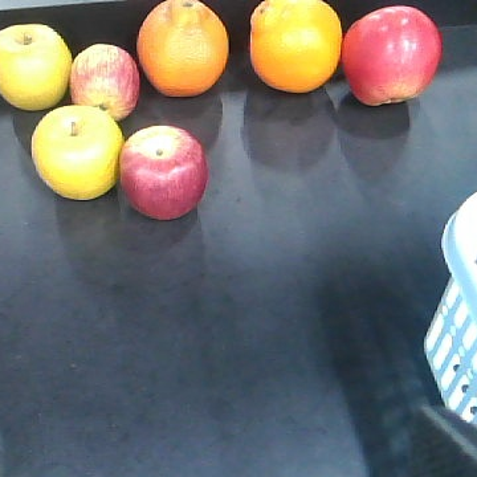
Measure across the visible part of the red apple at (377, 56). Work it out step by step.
Actual size ≈ 9.3 cm
Edges: (341, 62), (441, 46)
Apparent size = √((441 - 341)² + (62 - 46)²) = 101 px
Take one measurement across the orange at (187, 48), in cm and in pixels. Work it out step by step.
Actual size ≈ 8.9 cm
Edges: (138, 48), (228, 48)
Apparent size = 228 - 138 = 90 px
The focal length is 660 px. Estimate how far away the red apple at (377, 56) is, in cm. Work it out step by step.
Depth = focal length × actual size / apparent size = 660 × 9.3 / 101 = 60.8 cm
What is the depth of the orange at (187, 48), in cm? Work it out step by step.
Depth = focal length × actual size / apparent size = 660 × 8.9 / 90 = 65.3 cm
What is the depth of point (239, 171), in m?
0.63
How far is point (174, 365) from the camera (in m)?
0.51
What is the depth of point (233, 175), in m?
0.62
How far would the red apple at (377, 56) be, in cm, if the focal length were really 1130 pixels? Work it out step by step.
Depth = focal length × actual size / apparent size = 1130 × 9.3 / 101 = 104.0 cm
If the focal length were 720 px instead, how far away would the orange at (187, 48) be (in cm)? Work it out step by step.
Depth = focal length × actual size / apparent size = 720 × 8.9 / 90 = 71.2 cm
